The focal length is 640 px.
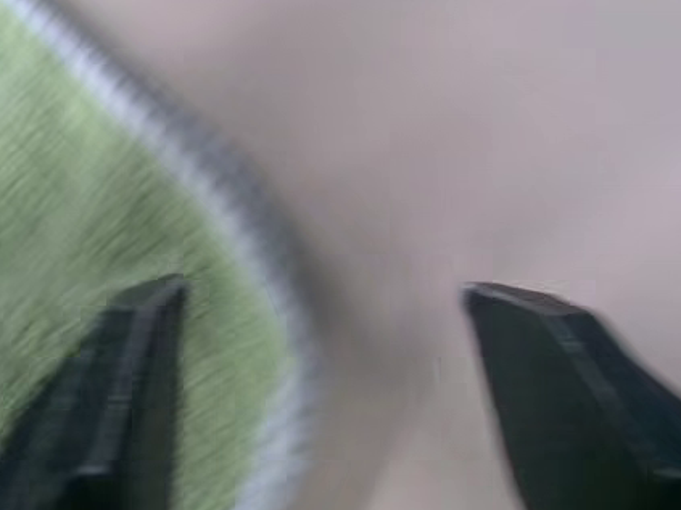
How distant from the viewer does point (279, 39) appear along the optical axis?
186 millimetres

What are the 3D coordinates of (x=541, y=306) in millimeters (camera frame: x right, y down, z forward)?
(28, 7, 92)

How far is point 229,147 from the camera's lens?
0.172 meters

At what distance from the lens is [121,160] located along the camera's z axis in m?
0.171

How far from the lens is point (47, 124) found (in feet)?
0.579

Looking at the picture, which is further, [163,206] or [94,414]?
[163,206]

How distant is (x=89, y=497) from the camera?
0.061 meters

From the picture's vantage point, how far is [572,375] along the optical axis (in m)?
0.078

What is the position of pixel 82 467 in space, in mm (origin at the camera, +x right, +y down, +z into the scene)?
(-25, 21, 60)

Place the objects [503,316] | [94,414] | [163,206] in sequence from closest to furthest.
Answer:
[94,414] < [503,316] < [163,206]

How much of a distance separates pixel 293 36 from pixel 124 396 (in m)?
0.144

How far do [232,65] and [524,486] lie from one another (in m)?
0.139

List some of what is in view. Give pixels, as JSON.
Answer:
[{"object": "edging", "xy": [239, 203]}]

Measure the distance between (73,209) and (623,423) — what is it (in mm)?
143

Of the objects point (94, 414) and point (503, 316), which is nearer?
point (94, 414)

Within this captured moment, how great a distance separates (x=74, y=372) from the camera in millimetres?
71

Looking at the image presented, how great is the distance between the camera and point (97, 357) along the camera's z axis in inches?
2.87
